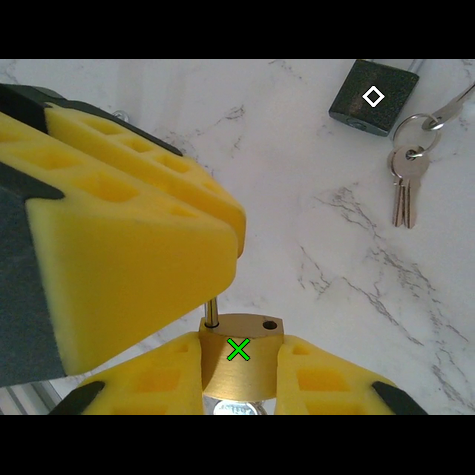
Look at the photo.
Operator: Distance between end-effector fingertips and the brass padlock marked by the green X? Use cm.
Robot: approx. 1.3 centimetres
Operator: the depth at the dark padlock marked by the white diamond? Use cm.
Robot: approx. 13.9 centimetres
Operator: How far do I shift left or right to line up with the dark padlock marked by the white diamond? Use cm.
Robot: 6.4 centimetres to the right
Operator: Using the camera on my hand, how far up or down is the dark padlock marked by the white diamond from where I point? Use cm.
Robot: 7.6 centimetres up
